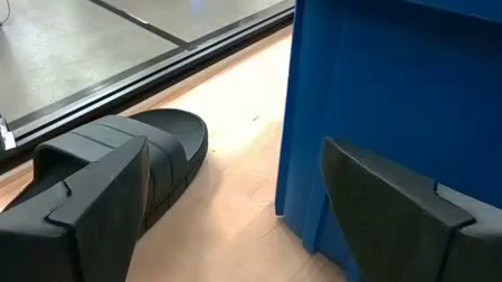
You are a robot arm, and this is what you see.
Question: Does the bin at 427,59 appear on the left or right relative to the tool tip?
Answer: right

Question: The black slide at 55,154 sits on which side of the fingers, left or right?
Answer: left

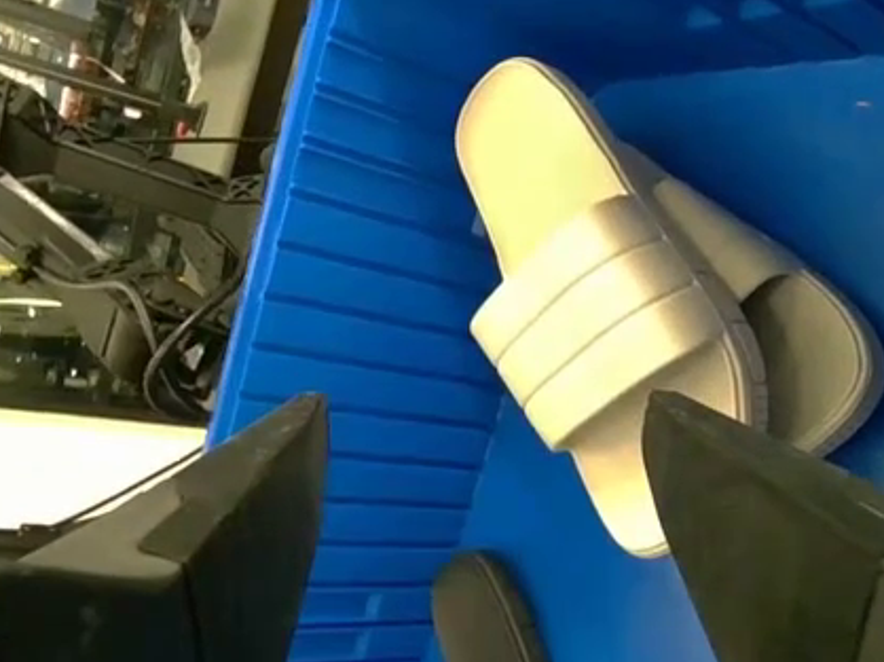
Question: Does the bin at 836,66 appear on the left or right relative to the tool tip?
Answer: right

